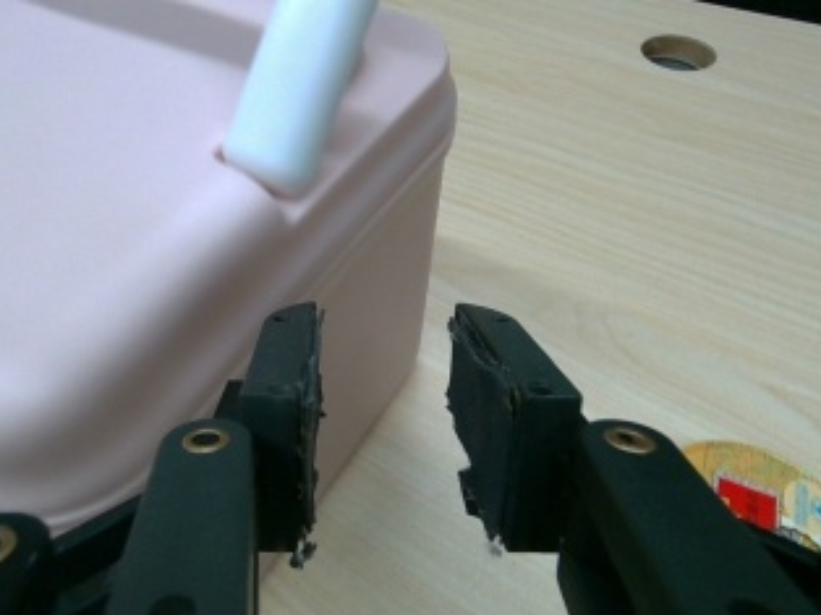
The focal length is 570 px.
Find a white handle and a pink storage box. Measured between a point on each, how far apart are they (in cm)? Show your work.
White handle: pixel (307, 53), depth ≈ 11.1 cm
Pink storage box: pixel (43, 268), depth ≈ 10.7 cm
Offset in the image plane ≈ 6.5 cm
Depth offset = 11.1 − 10.7 = 0.4 cm
Straight-line distance = √(offset in the image plane² + depth offset²) = √(6.5² + 0.4²) = 6.5 cm
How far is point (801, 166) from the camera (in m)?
0.327
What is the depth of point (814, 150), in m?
0.334
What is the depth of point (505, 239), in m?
0.305
